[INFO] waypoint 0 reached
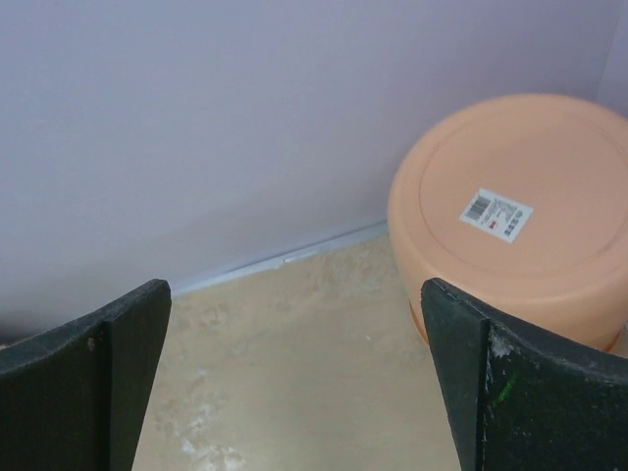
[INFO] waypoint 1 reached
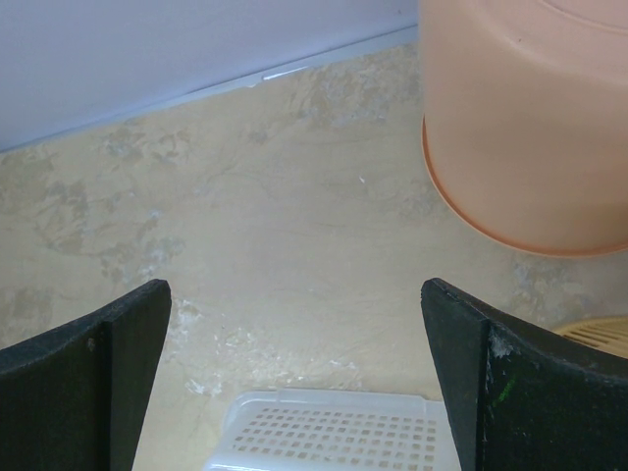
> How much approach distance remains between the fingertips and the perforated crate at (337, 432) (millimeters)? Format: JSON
{"estimate_mm": 18}
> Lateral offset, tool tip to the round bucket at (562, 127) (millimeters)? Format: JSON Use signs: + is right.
{"right_mm": 113}
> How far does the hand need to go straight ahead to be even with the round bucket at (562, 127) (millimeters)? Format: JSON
{"estimate_mm": 67}
